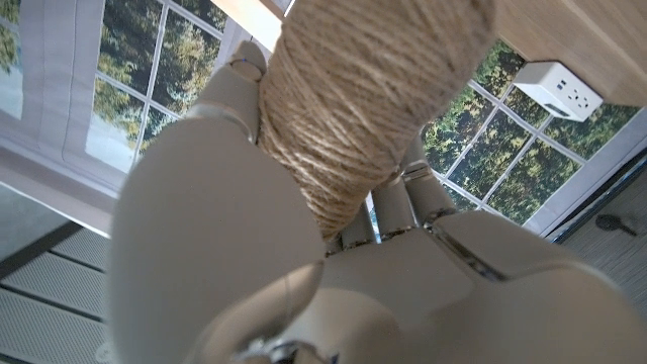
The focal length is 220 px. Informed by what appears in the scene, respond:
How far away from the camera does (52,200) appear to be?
62.8 centimetres

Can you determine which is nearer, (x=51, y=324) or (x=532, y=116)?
(x=532, y=116)

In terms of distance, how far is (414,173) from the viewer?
110mm

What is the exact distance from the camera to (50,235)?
119.2 cm

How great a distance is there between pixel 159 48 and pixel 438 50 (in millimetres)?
617

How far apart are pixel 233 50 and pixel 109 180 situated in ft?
1.56

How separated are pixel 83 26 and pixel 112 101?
5.44 inches

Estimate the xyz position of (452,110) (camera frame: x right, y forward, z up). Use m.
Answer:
(0.320, 0.537, 0.169)

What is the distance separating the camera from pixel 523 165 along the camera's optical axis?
1.895ft

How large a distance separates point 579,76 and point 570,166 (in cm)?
23.0

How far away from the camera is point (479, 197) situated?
610 mm

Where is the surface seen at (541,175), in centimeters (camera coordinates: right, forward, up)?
(57.5, 58.0, 2.9)

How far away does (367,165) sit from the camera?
0.08 metres

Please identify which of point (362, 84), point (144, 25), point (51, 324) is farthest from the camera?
point (51, 324)

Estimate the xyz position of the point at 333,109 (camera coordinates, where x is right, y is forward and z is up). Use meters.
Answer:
(0.005, 0.070, 0.022)

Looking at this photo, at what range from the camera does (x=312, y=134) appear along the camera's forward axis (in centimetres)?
7.4

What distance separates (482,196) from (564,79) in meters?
0.28

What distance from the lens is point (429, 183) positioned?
105mm

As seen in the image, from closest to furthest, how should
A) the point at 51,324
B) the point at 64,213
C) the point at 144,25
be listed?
the point at 144,25, the point at 64,213, the point at 51,324

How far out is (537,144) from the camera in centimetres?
56.0

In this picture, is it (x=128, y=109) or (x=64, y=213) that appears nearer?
(x=128, y=109)

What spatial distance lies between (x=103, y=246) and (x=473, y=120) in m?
1.81

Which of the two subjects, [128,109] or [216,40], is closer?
[216,40]
